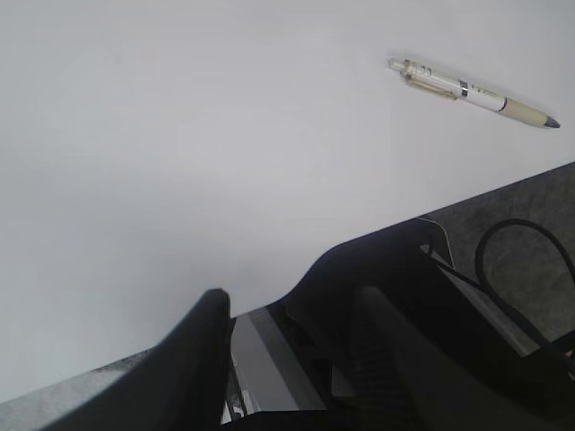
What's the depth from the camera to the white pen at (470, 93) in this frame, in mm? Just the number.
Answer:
351
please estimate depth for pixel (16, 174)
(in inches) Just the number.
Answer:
11.4
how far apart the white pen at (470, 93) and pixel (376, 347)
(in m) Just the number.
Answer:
0.303
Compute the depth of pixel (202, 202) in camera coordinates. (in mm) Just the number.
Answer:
317
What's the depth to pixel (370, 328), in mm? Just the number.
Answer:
102
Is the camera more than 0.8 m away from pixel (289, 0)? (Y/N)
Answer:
N
